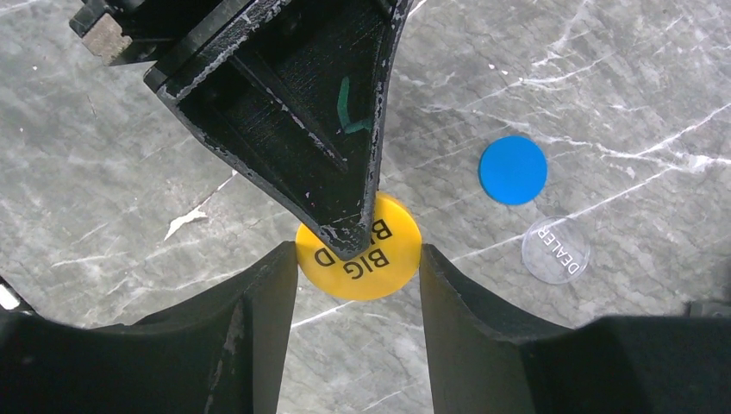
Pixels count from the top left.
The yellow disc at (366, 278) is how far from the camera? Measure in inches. 6.0 in
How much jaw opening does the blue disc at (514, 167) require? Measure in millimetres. 51 mm
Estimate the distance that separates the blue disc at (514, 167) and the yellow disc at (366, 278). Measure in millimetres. 170 mm
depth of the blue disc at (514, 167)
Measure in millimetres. 272 mm
